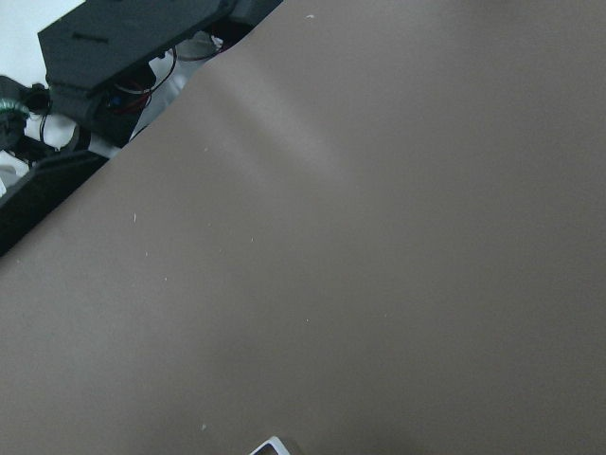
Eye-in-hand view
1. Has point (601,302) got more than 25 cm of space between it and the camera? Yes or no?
Yes
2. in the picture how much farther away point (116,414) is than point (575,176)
9.5 cm
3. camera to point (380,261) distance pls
37.6 cm
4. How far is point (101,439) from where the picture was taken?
43.5 cm
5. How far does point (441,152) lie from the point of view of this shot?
37.3 cm
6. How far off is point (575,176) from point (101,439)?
48.9 cm
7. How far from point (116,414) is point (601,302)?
43.8 cm
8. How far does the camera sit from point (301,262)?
39.7 cm
